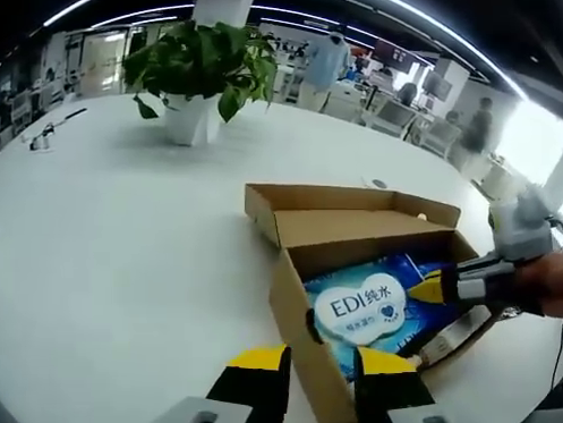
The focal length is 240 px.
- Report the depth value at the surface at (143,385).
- Around 15.6 centimetres.
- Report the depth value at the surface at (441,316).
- Around 21.6 centimetres.
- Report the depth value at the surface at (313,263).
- Around 23.9 centimetres.
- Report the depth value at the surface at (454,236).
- Around 30.0 centimetres.
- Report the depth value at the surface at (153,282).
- Around 24.8 centimetres.
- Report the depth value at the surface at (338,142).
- Around 73.7 centimetres.
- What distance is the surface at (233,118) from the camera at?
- Estimated at 72.2 centimetres.
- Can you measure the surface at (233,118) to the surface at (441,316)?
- About 74.5 centimetres apart.
